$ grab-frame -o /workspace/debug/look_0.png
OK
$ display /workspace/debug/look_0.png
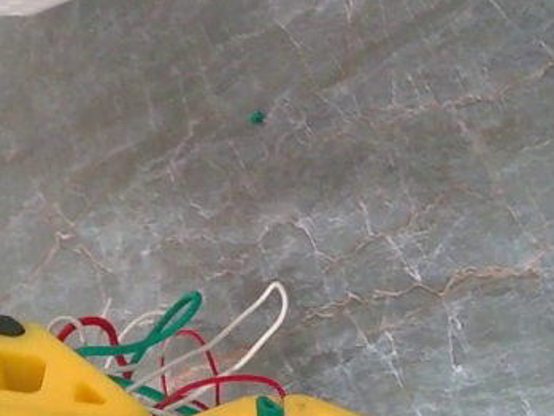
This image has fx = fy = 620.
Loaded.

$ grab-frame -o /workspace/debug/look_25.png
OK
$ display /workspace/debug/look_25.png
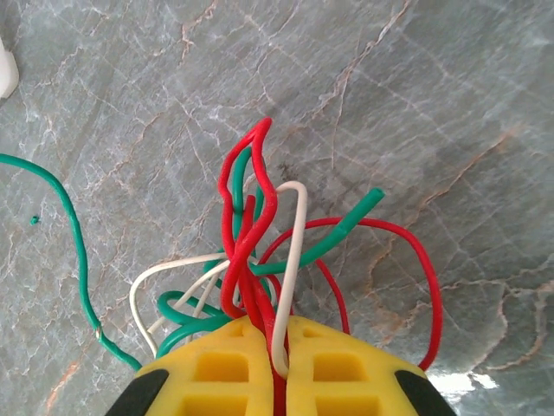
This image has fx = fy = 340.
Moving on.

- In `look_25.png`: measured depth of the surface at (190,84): 14 centimetres
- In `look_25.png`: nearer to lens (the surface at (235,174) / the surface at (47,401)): the surface at (235,174)
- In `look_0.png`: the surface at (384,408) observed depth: 21 centimetres
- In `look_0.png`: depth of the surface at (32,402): 11 centimetres
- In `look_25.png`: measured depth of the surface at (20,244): 22 centimetres
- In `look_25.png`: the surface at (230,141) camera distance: 14 centimetres
